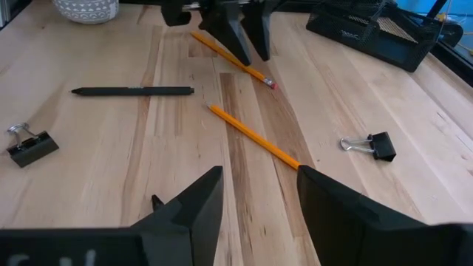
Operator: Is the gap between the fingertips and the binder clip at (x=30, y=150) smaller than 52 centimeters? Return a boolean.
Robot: True
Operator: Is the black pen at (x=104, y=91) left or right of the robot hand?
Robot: Left
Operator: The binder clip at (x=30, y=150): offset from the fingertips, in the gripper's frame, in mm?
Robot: Left: 199 millimeters, down: 34 millimeters, forward: 97 millimeters
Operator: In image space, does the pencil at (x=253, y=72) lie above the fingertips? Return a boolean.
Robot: True
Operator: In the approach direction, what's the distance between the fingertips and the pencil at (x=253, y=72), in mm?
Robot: Roughly 249 millimeters
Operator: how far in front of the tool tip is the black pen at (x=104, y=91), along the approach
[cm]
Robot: Roughly 18.3 centimeters
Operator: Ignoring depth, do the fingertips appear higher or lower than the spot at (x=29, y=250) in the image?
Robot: Higher
